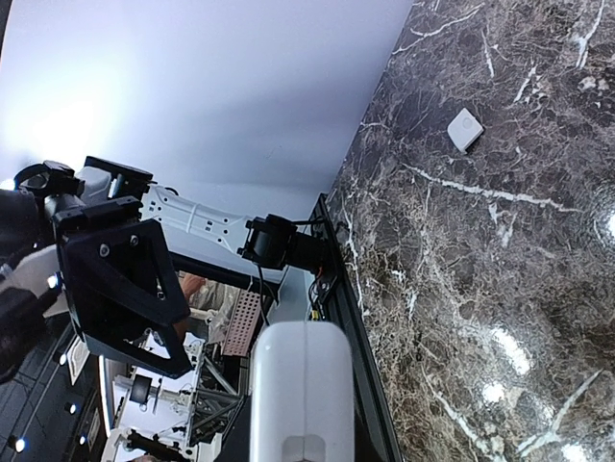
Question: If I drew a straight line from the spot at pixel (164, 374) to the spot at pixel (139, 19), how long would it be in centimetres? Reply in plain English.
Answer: roughly 69.8 cm

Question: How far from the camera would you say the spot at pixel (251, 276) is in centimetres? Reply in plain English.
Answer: Roughly 85.8 cm from the viewpoint.

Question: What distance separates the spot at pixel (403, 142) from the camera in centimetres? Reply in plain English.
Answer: 43.5 cm or so.

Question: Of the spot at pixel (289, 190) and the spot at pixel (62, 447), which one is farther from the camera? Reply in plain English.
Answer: The spot at pixel (62, 447) lies farther out.

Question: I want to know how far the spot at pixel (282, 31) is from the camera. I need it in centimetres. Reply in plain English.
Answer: Depth: 57.9 cm.

